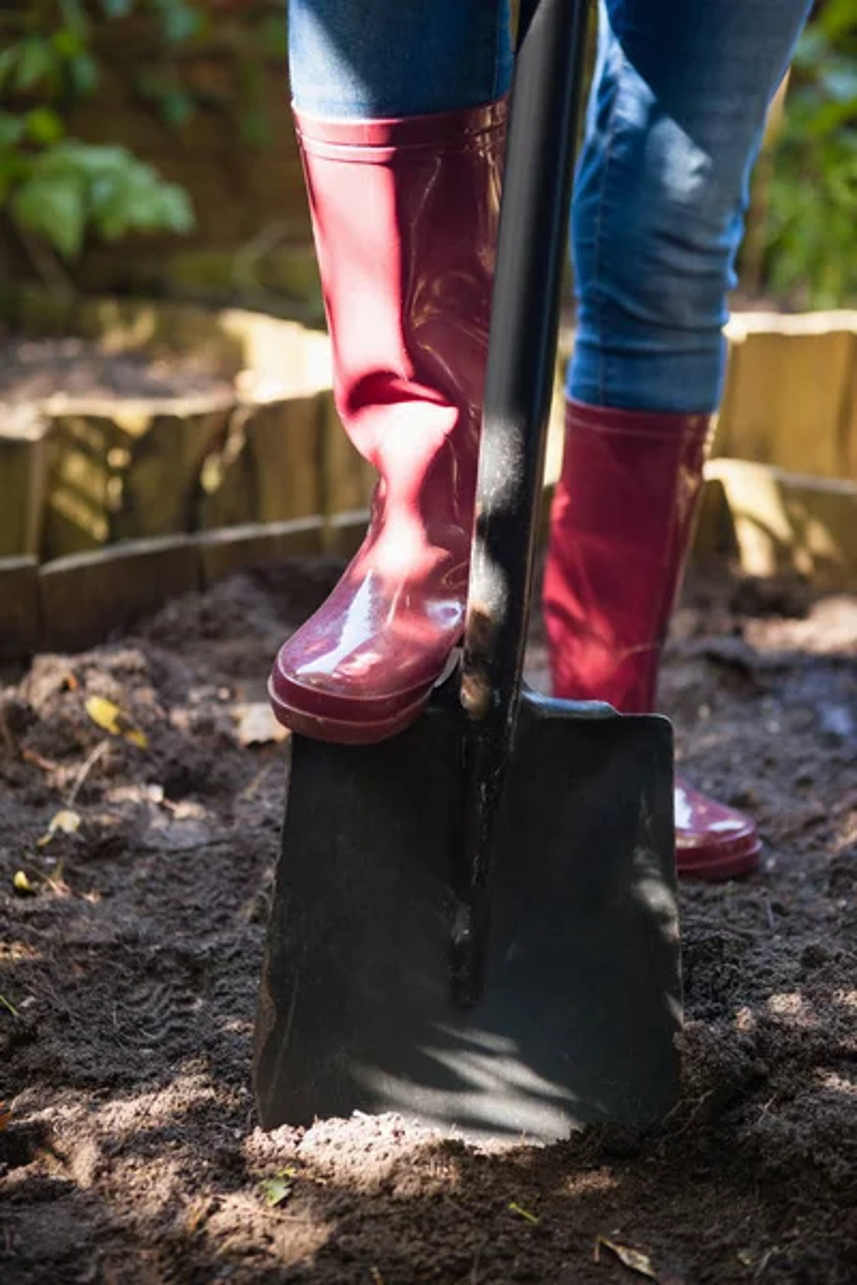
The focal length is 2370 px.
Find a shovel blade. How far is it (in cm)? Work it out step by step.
Location: (543, 932)
Edges: (260, 1091), (671, 791)
Size in the image = √((671 − 260)² + (1091 − 791)²) = 509 px
Actual size ≈ 28.9 cm
Depth = focal length × actual size / size in the image = 2370 × 28.9 / 509 = 134.6 cm
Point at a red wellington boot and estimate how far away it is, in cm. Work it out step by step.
Location: (399, 405)
Edges: (373, 739), (418, 116)
Size in the image = √((418 − 373)² + (739 − 116)²) = 625 px
Actual size ≈ 36.2 cm
Depth = focal length × actual size / size in the image = 2370 × 36.2 / 625 = 137.3 cm
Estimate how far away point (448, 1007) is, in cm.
134.8
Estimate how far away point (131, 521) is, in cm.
203.2
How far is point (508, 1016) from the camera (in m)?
1.348
